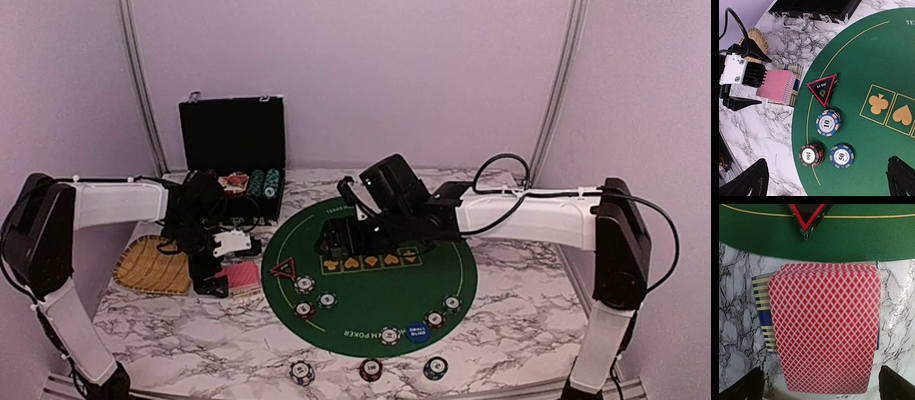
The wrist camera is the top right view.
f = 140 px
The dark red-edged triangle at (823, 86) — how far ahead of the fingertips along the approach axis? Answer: 0.174 m
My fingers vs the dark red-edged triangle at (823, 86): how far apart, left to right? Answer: 0.007 m left
